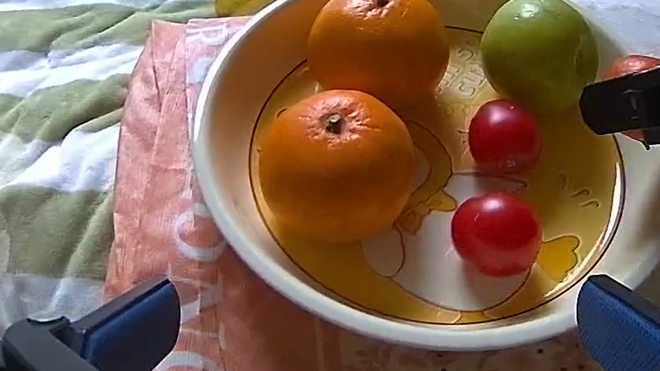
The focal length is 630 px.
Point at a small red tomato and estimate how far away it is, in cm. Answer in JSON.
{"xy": [496, 230], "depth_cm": 21.9}
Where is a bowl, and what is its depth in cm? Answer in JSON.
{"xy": [608, 200], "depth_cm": 25.1}
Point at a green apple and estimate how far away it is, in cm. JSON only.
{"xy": [538, 47], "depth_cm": 25.5}
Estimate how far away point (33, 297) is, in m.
0.43
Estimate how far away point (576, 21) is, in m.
0.26
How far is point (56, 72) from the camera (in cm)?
58.1
